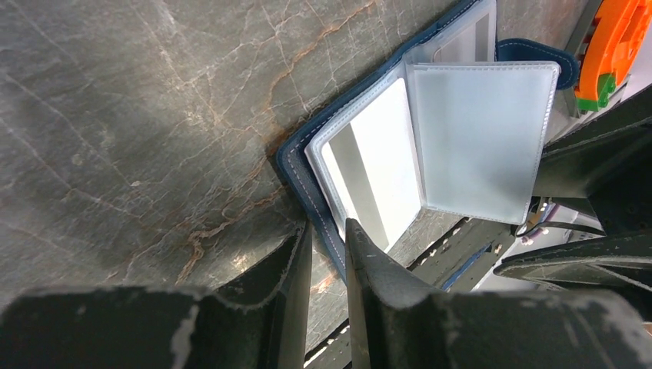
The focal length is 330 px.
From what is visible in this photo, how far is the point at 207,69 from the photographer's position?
0.324 feet

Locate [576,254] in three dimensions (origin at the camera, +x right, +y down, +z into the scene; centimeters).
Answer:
(10.1, 2.9, 13.6)

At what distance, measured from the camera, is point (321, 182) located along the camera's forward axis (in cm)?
13.6

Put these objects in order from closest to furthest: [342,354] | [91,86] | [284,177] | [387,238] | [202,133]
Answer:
[91,86] → [202,133] → [284,177] → [387,238] → [342,354]

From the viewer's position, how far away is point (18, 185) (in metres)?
0.079

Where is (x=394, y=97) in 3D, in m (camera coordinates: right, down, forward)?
(0.028, -0.039, 0.147)

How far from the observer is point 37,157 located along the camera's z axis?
80 millimetres

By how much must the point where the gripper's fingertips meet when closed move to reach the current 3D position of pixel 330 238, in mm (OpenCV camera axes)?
(1, 6, 7)

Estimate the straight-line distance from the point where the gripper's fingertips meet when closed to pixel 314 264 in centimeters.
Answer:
2.8

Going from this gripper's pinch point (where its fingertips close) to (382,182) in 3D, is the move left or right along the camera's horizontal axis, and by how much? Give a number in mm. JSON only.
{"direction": "right", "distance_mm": 27}

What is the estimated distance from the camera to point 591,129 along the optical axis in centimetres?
15.5

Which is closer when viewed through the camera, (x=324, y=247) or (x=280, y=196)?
(x=280, y=196)

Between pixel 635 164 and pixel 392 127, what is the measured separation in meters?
0.127

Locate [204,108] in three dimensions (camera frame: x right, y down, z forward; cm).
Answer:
(-3.9, -2.4, 10.3)

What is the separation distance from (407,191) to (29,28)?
0.156 meters

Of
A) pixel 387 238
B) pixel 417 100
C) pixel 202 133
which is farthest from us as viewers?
pixel 387 238

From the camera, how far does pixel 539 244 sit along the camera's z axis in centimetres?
45.9

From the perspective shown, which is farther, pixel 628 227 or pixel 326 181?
pixel 628 227

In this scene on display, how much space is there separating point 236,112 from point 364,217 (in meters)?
0.081

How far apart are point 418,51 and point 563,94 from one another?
0.913ft

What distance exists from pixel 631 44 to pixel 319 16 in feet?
1.235

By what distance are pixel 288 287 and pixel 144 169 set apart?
0.057 meters

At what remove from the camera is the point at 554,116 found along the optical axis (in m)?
0.345

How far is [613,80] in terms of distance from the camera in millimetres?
328

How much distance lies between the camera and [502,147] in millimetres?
150

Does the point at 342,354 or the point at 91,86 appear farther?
the point at 342,354

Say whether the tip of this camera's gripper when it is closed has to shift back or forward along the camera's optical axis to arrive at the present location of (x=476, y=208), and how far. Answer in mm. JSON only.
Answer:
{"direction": "forward", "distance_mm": 34}
